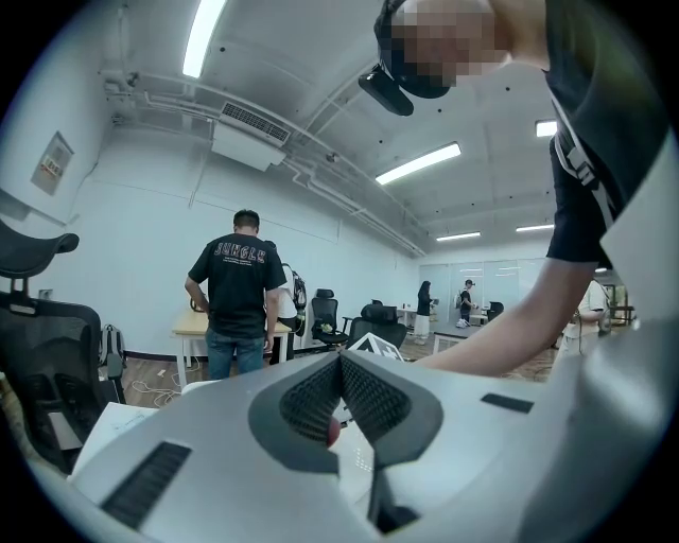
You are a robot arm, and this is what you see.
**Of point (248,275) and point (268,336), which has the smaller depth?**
point (248,275)

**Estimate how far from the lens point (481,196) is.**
10.7 feet

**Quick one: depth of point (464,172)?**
8.7 feet

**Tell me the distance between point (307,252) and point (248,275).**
7.1 feet

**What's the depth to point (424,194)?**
12.4 feet

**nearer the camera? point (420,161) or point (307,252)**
point (420,161)

